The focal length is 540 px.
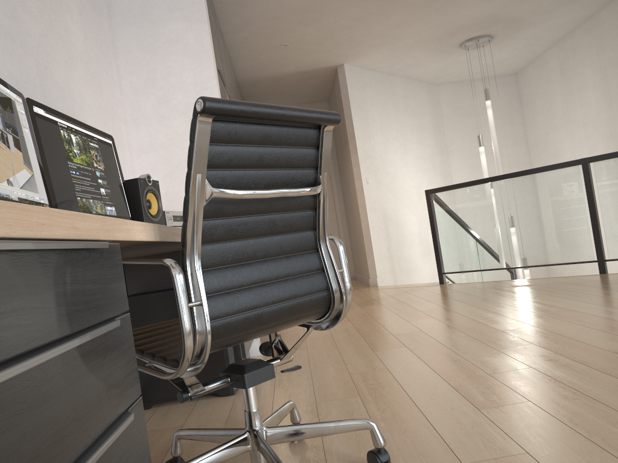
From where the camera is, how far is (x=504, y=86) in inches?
320

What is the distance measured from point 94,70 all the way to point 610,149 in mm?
5636

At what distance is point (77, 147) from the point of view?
6.90 feet

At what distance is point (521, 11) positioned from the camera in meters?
5.60

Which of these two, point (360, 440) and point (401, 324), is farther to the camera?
point (401, 324)

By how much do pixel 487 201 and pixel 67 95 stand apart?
3967mm

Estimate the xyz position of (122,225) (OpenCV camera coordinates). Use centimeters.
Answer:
(-35, -1, 100)

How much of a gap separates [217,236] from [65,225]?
532 mm

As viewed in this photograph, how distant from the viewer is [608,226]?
177 inches

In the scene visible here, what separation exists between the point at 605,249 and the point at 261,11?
4924mm

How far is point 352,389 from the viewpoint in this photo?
2.29m

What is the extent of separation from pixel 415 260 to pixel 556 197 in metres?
2.50

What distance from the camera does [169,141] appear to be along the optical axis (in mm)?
3352

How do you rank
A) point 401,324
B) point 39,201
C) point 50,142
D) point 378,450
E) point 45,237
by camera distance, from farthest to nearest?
point 401,324
point 50,142
point 39,201
point 378,450
point 45,237

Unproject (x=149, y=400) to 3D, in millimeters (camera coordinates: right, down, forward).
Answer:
(-736, 781, 2468)

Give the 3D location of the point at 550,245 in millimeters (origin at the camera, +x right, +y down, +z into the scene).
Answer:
(2180, 123, 4839)

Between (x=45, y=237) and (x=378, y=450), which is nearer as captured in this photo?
(x=45, y=237)

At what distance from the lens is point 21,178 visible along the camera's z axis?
61.9 inches

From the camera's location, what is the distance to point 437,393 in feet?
6.76

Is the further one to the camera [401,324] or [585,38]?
[585,38]

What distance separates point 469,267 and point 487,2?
8.56 feet

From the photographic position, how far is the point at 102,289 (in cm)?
85

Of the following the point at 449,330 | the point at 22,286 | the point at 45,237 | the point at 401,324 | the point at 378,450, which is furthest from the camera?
the point at 401,324
